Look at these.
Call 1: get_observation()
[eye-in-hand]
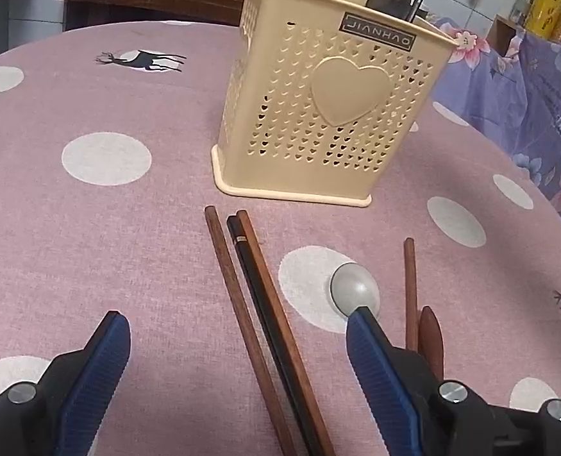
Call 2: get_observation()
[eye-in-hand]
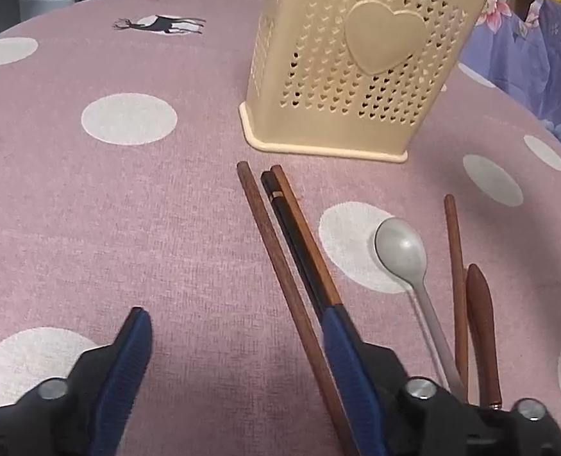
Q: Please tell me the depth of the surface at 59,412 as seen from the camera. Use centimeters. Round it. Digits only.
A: 6
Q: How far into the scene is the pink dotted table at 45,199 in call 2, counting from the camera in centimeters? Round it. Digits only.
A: 20
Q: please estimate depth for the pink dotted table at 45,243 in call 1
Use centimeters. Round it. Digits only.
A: 21
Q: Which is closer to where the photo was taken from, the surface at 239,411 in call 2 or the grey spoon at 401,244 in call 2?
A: surface at 239,411 in call 2
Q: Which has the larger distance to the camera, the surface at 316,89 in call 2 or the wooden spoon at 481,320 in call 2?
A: surface at 316,89 in call 2
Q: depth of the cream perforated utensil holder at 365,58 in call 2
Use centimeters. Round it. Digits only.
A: 23
